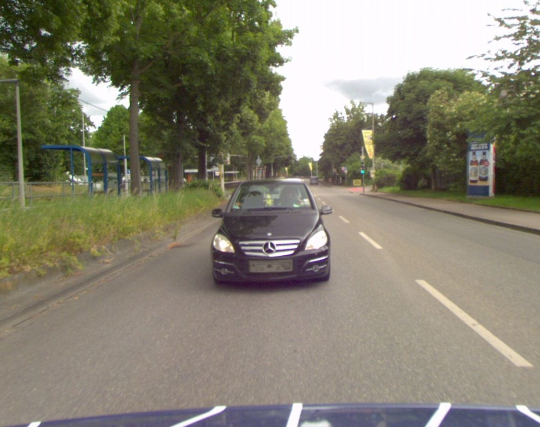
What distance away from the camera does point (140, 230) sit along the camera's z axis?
11.0 metres

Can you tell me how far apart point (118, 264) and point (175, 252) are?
2261 mm

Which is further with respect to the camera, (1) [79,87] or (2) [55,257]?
(1) [79,87]

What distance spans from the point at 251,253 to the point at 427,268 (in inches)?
147

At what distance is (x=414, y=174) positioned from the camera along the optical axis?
1621 inches

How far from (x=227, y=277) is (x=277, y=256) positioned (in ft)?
2.47

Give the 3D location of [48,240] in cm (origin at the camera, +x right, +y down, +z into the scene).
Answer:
(-339, 39, 709)

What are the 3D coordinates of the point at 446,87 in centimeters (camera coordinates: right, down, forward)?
(1315, -926, 3081)

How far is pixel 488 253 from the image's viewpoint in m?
9.42

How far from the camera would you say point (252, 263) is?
19.9 feet

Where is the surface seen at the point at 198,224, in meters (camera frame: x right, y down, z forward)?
(-2.50, 0.37, 16.04)

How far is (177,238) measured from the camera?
11935mm

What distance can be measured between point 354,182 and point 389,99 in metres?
39.9

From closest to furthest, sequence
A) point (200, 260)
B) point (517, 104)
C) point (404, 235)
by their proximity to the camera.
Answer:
1. point (200, 260)
2. point (404, 235)
3. point (517, 104)

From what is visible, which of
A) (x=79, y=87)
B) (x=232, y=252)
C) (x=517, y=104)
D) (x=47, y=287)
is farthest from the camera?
(x=79, y=87)

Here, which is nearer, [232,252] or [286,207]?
[232,252]

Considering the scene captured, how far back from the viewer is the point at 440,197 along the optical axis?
2770 cm

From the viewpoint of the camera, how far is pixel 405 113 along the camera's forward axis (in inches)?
1263

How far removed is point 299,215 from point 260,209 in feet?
4.65

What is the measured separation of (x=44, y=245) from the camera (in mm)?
6959

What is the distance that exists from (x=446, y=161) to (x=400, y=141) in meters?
8.45

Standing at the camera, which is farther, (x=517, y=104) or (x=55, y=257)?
(x=517, y=104)

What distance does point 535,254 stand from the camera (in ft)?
30.6
